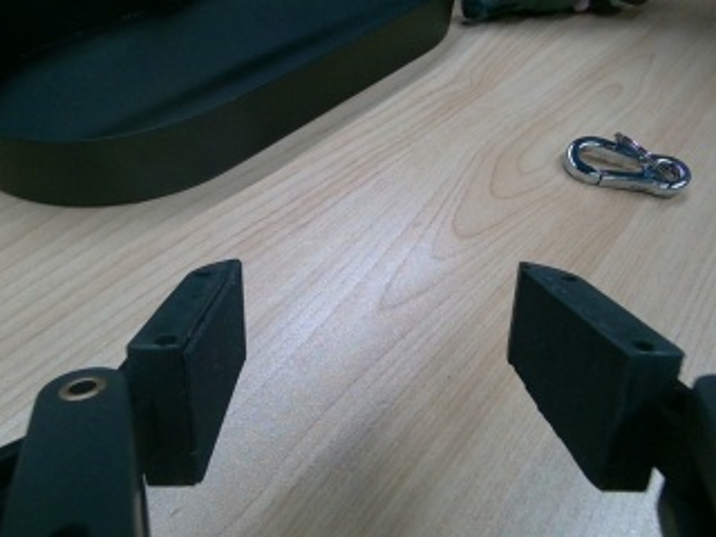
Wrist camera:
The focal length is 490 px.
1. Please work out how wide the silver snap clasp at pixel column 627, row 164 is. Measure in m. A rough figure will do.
I'd estimate 0.02 metres.
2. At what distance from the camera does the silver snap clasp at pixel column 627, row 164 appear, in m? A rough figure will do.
Depth: 0.20 metres.
